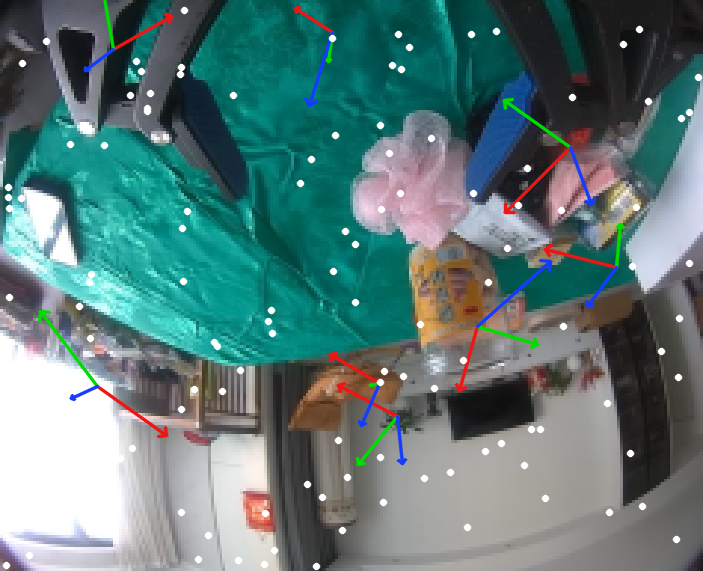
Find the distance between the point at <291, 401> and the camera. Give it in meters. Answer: Estimated at 2.79 m.
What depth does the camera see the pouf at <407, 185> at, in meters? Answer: Depth: 0.18 m.
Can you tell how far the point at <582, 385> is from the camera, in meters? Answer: 2.40 m or so.
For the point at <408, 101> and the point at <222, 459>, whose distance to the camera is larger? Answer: The point at <222, 459> is the farther one.
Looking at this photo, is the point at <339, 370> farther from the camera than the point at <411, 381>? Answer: Nope.
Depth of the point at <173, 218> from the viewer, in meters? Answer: I'd estimate 0.27 m.
